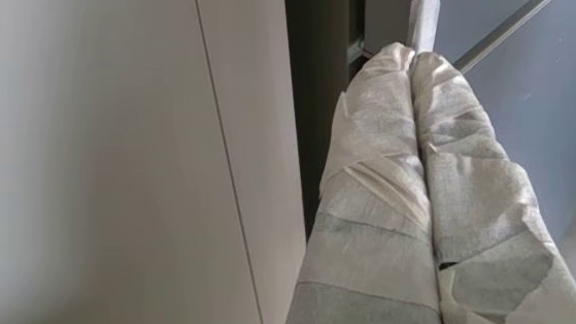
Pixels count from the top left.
Question: What's the camera's distance to the point at <131, 302>? Answer in metres. Tell me briefly.
Answer: From the viewpoint of this photo, the point at <131, 302> is 0.473 meters away.

Question: Quick sanity check: the point at <79, 135> more than 0.2 meters out from the camera? Answer yes or no.
Answer: yes

Question: Am I right that the point at <267, 236> is closer to the camera than the point at <568, 229>, or not? Answer yes or no.
Answer: yes

Question: How much distance separates the camera from the point at <297, 243>? Answer in metres. Tell me briefly.
Answer: From the lens, the point at <297, 243> is about 0.616 meters away.

Question: At what distance from the camera does the point at <454, 0> appear? Answer in metres. Tell me briefly.
Answer: The distance from the camera to the point at <454, 0> is 0.415 meters.

